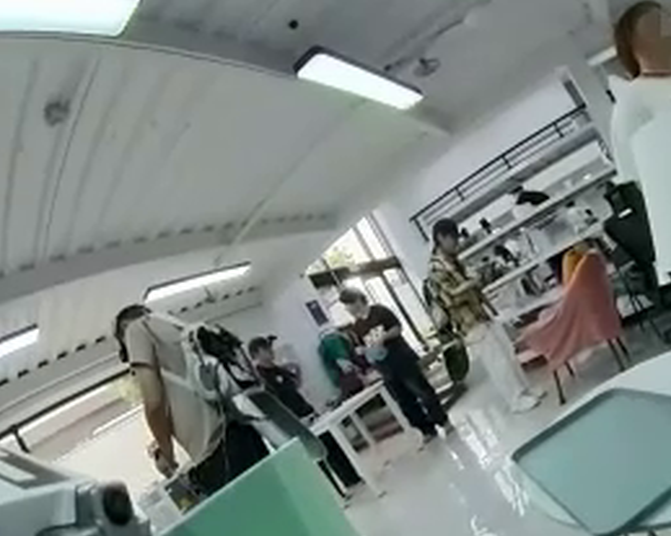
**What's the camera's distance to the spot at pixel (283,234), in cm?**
About 458.9 cm

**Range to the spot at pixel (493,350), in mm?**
About 2672 mm

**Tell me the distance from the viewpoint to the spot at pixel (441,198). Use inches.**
About 178.7 in

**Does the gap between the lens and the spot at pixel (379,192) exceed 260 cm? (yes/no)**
Yes

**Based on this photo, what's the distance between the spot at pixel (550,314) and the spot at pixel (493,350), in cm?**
About 55.8 cm

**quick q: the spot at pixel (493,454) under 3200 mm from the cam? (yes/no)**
Yes

